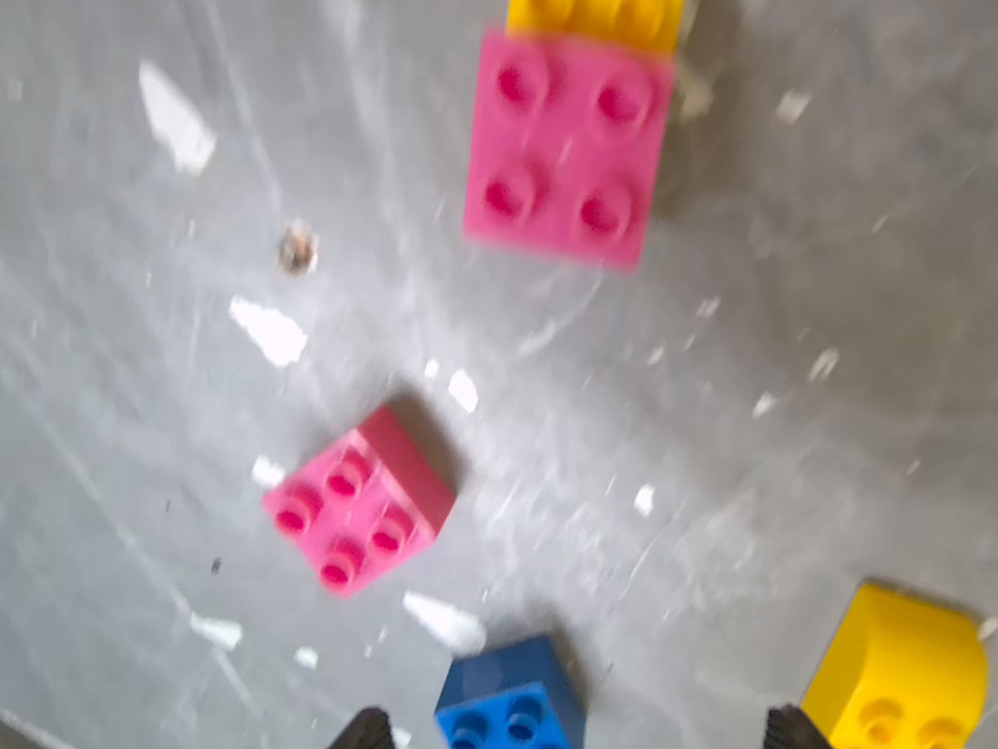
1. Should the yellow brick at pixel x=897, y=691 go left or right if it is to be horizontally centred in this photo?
left
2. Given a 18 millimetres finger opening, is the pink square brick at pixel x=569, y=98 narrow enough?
no
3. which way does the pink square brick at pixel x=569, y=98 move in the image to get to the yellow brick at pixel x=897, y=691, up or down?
down
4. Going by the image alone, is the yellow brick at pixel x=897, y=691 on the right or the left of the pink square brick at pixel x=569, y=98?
right
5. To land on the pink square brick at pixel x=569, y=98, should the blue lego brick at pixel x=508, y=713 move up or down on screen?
up
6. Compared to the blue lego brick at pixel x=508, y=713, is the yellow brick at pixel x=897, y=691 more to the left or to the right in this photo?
right
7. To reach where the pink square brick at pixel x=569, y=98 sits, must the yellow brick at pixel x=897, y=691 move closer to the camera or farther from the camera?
closer
